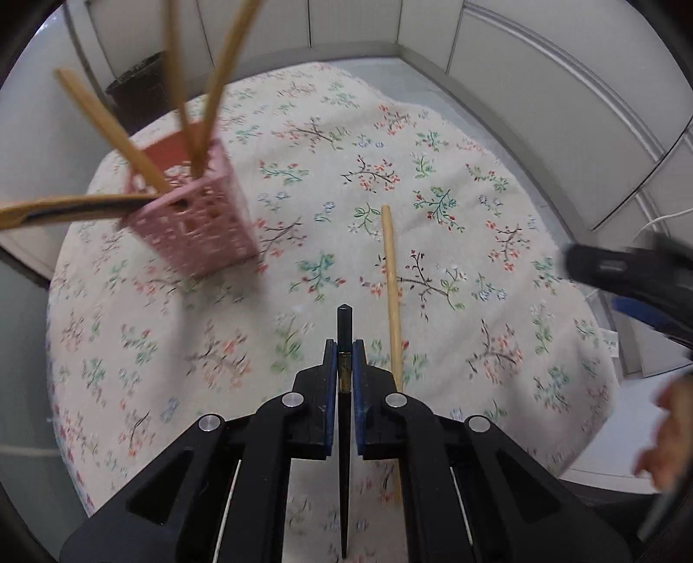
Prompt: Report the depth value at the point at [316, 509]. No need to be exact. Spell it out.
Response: Fourteen centimetres

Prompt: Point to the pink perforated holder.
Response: [204, 217]

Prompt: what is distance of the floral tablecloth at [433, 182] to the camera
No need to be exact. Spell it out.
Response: Twenty-four centimetres

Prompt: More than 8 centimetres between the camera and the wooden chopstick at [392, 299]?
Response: Yes

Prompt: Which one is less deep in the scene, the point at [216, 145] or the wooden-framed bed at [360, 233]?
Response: Not in this picture

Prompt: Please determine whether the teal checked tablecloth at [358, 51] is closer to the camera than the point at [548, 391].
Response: Not in frame

